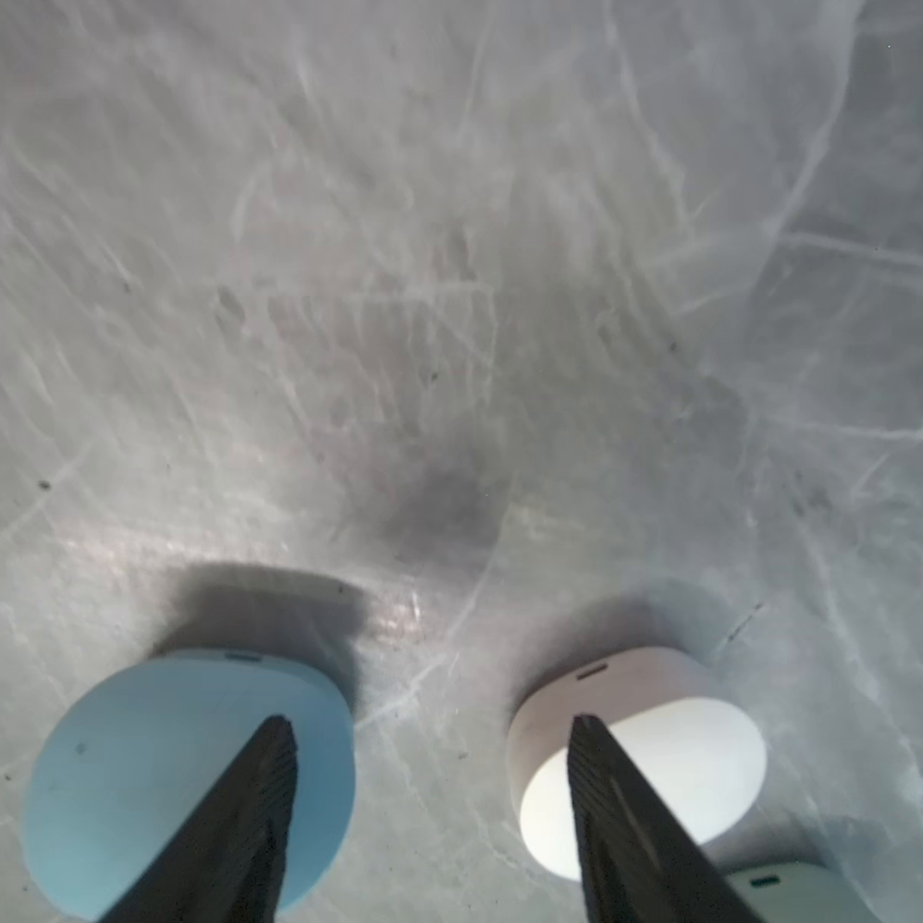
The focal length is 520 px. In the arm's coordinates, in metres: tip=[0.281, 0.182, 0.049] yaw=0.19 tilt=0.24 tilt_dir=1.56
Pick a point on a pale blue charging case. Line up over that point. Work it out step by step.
Pale blue charging case: pixel (143, 744)
Where the gripper would land: (418, 619)
Gap right in the picture ≈ -0.057 m
Gap up in the picture ≈ -0.008 m
Picture right, in the arm's axes = (cos(yaw), sin(yaw)) = (cos(0.19), sin(0.19)) = (0.982, 0.189)
Picture up, in the arm's axes = (-sin(yaw), cos(yaw)) = (-0.189, 0.982)
Move = gap right · picture right + gap up · picture up = -0.057 · (0.982, 0.189) + (-0.008) · (-0.189, 0.982) = (-0.054, -0.019) m
Goal = tip + move = (0.281, 0.182) + (-0.054, -0.019) = (0.227, 0.163) m
Distance to move = √((-0.054)² + (-0.019)²) = 0.057 m
Lined up already (within 0.02 m)? 0.057 ≥ 0.02, so no
